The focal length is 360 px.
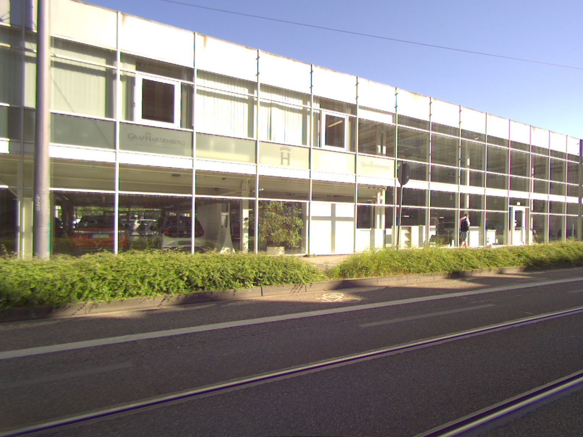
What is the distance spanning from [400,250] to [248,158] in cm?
599

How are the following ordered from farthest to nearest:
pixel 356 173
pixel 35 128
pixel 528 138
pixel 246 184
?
pixel 528 138, pixel 356 173, pixel 246 184, pixel 35 128

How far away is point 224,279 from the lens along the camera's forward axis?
23.5ft

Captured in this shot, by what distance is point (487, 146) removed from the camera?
23.3 m

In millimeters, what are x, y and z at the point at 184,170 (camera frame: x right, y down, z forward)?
(-3665, -1589, 12575)

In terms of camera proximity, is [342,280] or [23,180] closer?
[342,280]

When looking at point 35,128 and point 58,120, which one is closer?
point 35,128

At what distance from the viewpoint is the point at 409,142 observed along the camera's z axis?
70.0 feet

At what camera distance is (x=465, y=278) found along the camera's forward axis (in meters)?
9.04

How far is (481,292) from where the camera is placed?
721cm

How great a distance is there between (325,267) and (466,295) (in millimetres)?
3706

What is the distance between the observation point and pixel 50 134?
9874 mm

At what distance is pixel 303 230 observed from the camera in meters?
14.3

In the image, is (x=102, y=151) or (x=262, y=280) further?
(x=102, y=151)

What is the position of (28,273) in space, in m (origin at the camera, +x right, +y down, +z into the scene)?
(-4.08, 0.82, 5.78)

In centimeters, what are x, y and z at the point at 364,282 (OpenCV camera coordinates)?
(170, 143, 830)

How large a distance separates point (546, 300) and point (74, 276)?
8316 mm

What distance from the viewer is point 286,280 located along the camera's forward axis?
25.0 ft

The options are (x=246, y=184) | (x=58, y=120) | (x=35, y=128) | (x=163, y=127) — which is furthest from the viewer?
(x=246, y=184)

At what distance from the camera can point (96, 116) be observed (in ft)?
34.1

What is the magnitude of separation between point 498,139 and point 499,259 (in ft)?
41.3

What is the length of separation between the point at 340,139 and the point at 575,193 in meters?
19.8

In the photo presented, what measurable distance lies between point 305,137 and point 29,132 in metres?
8.43
